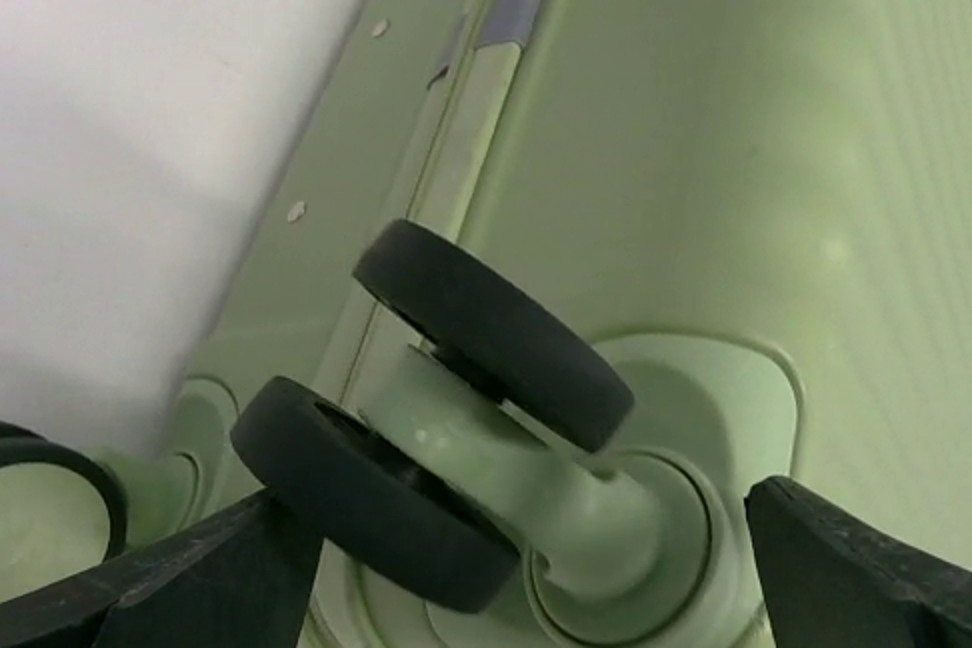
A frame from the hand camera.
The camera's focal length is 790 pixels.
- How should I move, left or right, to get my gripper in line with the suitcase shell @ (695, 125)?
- right
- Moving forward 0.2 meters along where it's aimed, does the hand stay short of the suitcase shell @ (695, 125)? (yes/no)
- no
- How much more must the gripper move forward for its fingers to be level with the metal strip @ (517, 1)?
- 7.0 inches
